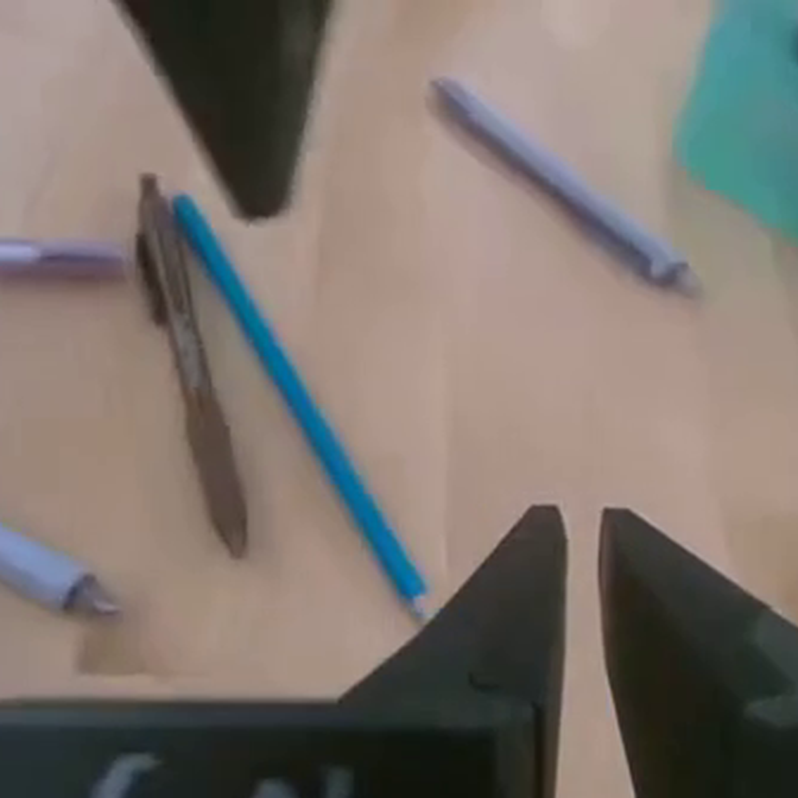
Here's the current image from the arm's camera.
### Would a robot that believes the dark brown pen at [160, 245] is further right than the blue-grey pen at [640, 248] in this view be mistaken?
yes

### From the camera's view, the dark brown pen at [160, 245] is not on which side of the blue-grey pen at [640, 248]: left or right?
right

